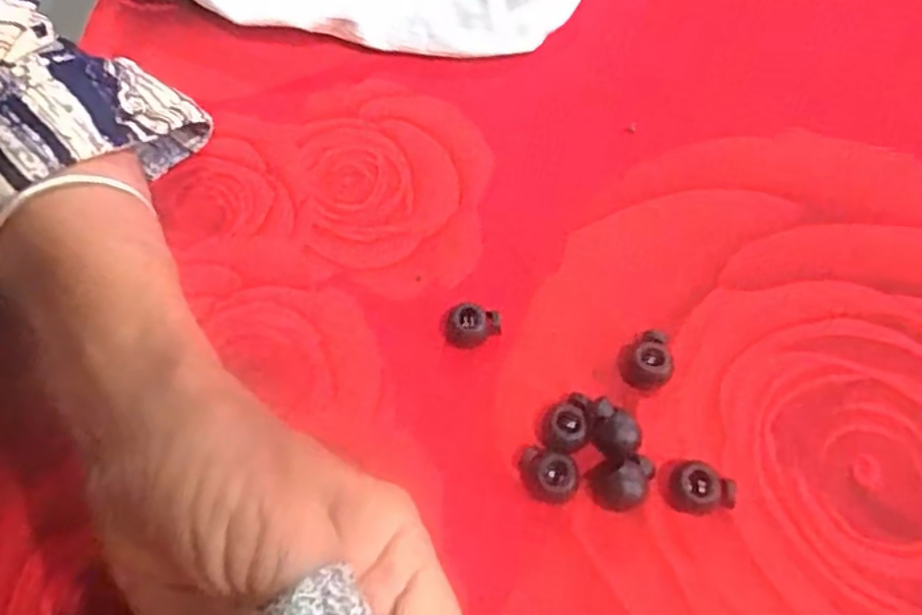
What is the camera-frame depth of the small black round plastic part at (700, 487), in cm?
22.9
